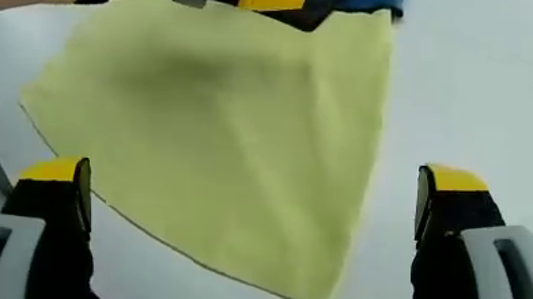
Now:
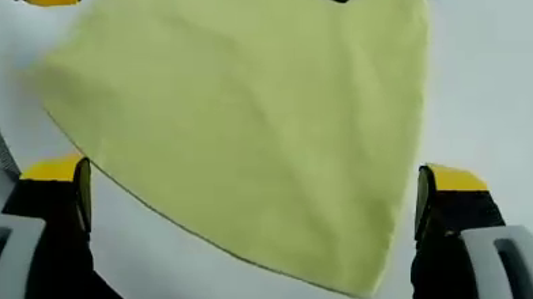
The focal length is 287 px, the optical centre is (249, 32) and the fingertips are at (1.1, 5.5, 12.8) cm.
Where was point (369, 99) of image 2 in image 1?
[329, 123]
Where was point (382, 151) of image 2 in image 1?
[341, 170]
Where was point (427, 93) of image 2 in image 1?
[387, 115]
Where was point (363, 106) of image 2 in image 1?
[325, 129]
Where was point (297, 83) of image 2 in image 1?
[263, 108]
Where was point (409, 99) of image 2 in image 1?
[369, 122]
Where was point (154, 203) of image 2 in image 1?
[127, 211]
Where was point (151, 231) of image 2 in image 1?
[124, 238]
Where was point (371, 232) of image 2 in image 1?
[328, 246]
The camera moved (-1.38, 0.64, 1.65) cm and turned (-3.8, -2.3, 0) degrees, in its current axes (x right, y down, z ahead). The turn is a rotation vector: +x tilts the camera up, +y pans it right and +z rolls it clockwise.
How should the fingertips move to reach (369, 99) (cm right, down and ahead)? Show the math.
Match in image 1: (329, 123)
Lens distortion: too large to triangulate
Depth by eye ≈ 16.5 cm
Right of the camera ≈ 7.5 cm
Down from the camera ≈ 4.2 cm
Offset = (right, down, depth) − fingertips = (7.5, 4.2, 16.5) − (1.1, 5.5, 12.8) = (6.4, -1.3, 3.7) cm
Between the fingers? no
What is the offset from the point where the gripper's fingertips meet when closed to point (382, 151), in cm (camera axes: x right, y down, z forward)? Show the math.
Match in image 1: (341, 170)
Lens distortion: too large to triangulate
Depth by eye ≈ 14.1 cm
Right of the camera ≈ 7.6 cm
Down from the camera ≈ 6.8 cm
Offset = (right, down, depth) − fingertips = (7.6, 6.8, 14.1) − (1.1, 5.5, 12.8) = (6.5, 1.3, 1.3) cm
Between the fingers? no
